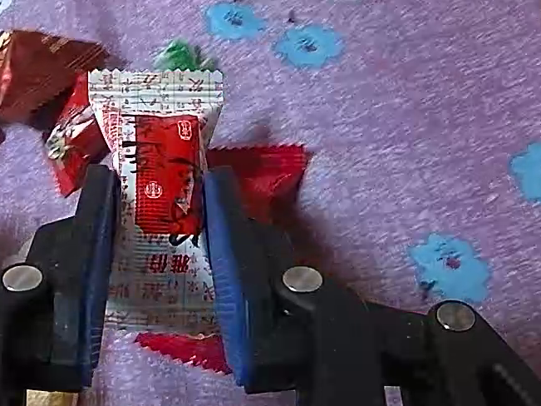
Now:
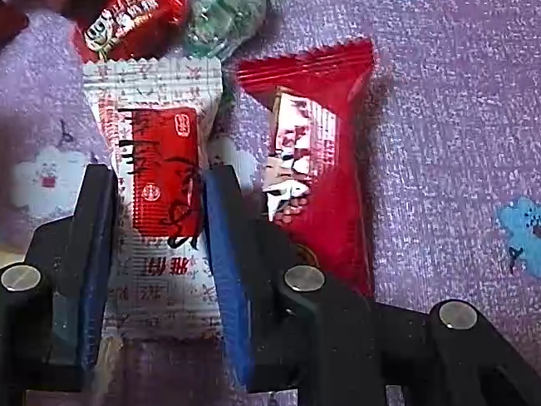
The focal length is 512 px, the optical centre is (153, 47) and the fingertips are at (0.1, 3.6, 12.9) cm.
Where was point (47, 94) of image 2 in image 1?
[24, 197]
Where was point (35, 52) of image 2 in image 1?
[12, 162]
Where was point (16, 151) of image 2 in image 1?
[3, 247]
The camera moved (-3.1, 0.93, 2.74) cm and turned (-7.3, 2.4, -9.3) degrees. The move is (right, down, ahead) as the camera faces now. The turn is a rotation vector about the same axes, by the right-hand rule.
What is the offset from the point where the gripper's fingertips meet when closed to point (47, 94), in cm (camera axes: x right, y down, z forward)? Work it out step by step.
Same point in image 1: (24, 197)
Lens distortion: too large to triangulate
Depth ~ 16.6 cm
Right of the camera = (x - centre x) * depth / focal length = (47 - 153) * 16.6 / 512 = -3.4 cm
Down from the camera = (y - centre y) * depth / focal length = (94 - 47) * 16.6 / 512 = 1.5 cm
From the fingertips = (right, down, depth) - fingertips = (-3.4, 1.5, 16.6) - (0.1, 3.6, 12.9) = (-3.5, -2.1, 3.7) cm
If I closed now, would that point be between the fingertips? no
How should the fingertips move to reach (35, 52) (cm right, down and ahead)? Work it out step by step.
Same point in image 1: (12, 162)
Lens distortion: too large to triangulate
Depth ~ 18.0 cm
Right of the camera = (x - centre x) * depth / focal length = (35 - 153) * 18.0 / 512 = -4.1 cm
Down from the camera = (y - centre y) * depth / focal length = (52 - 47) * 18.0 / 512 = 0.2 cm
From the fingertips = (right, down, depth) - fingertips = (-4.1, 0.2, 18.0) - (0.1, 3.6, 12.9) = (-4.2, -3.4, 5.1) cm
If I closed now, would that point be between the fingertips? no
